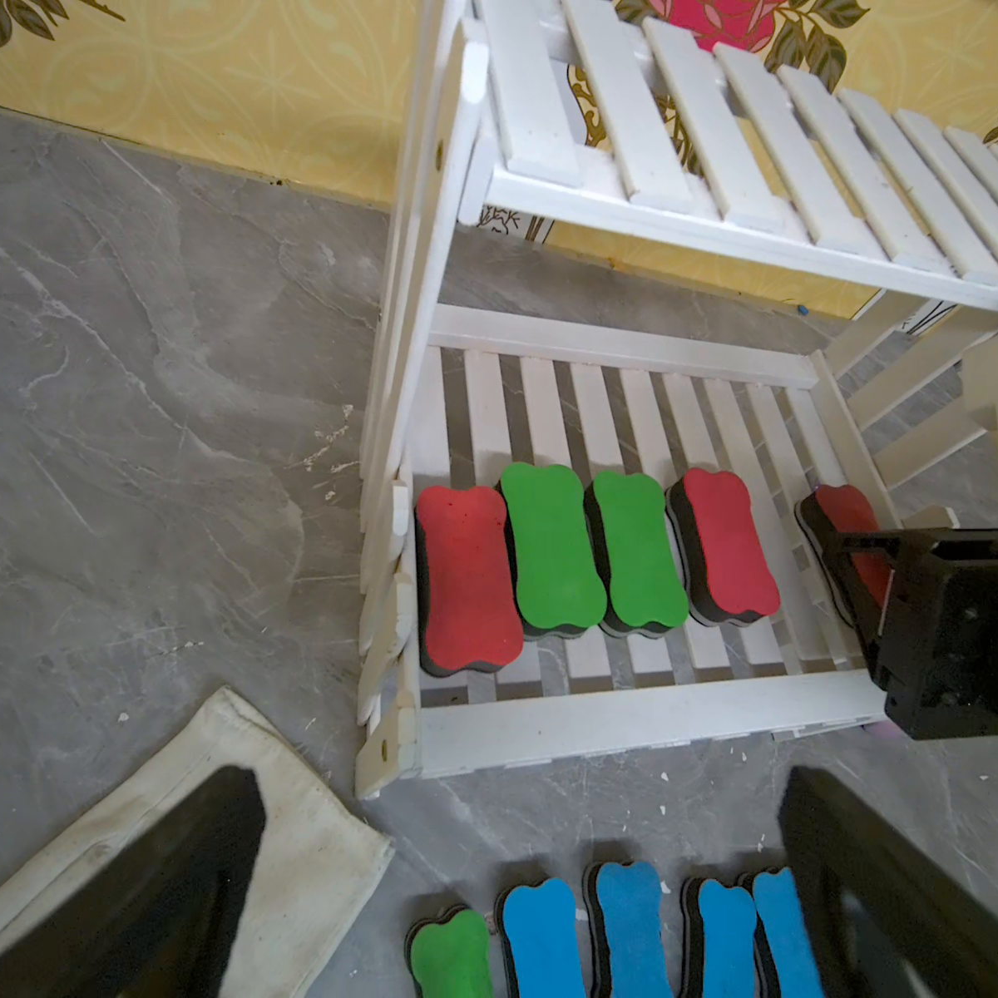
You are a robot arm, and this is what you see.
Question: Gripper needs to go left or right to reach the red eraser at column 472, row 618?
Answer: left

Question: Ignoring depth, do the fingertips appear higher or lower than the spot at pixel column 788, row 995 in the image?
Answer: Higher.

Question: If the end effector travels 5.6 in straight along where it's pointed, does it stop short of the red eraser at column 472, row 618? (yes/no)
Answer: No.

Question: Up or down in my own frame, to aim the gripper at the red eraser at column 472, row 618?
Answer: Down.

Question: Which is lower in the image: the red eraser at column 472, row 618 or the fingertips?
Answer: The fingertips.

